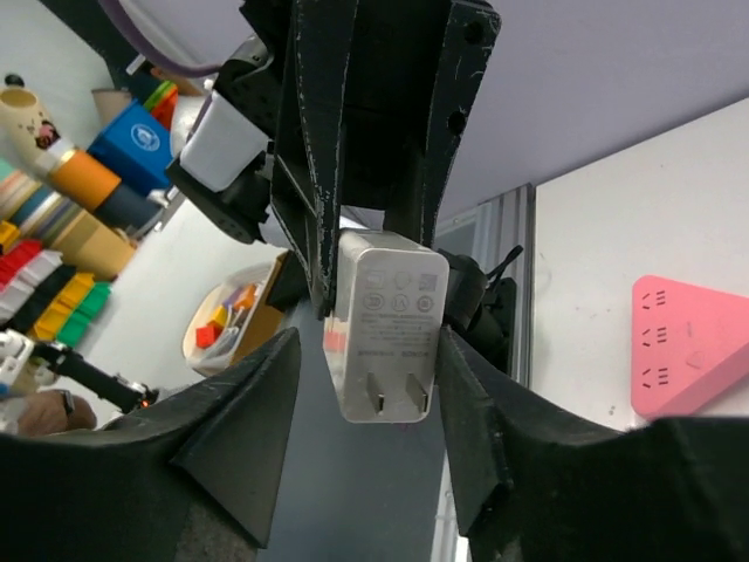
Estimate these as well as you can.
- Which of the two, the pink triangular power strip or the plug at (383, 324), is closer to the fingers of the gripper?
- The plug
